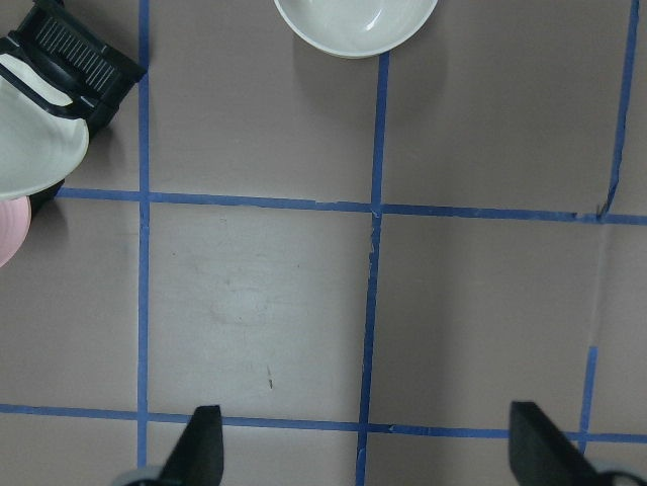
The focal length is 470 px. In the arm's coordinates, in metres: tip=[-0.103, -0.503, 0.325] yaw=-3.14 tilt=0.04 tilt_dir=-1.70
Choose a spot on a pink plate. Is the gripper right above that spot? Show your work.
Pink plate: pixel (14, 210)
Where the gripper would land: (339, 276)
Error right in the image ≈ -0.318 m
Error up in the image ≈ 0.077 m
Image right, in the arm's axes = (cos(yaw), sin(yaw)) = (cos(-3.14), sin(-3.14)) = (-1.000, -0.002)
Image up, in the arm's axes = (-sin(yaw), cos(yaw)) = (0.002, -1.000)
Move = error right × image right + error up × image up = -0.318 × (-1.000, -0.002) + 0.077 × (0.002, -1.000) = (0.318, -0.076) m
Goal = tip + move = (-0.103, -0.503) + (0.318, -0.076) = (0.215, -0.579) m
Distance to move = √(0.318² + (-0.076)²) = 0.327 m
Lined up (within 0.02 m)? 0.327 ≥ 0.02, so no
